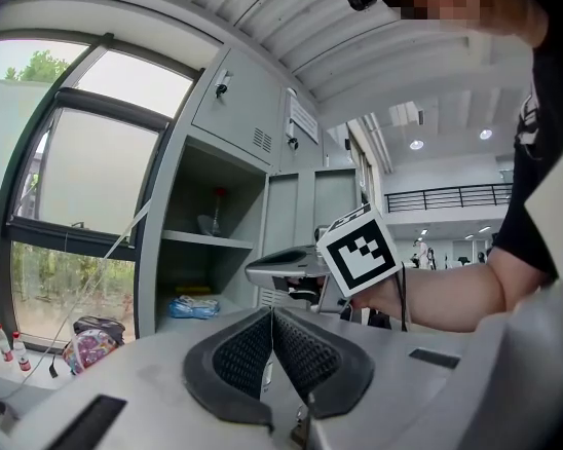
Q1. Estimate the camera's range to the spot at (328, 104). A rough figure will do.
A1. approximately 151cm

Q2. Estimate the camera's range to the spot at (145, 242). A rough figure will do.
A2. approximately 22cm

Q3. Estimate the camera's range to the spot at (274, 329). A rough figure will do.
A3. approximately 10cm

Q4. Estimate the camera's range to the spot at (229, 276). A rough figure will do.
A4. approximately 53cm

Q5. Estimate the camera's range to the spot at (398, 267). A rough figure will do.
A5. approximately 13cm

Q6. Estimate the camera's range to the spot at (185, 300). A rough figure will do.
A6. approximately 33cm

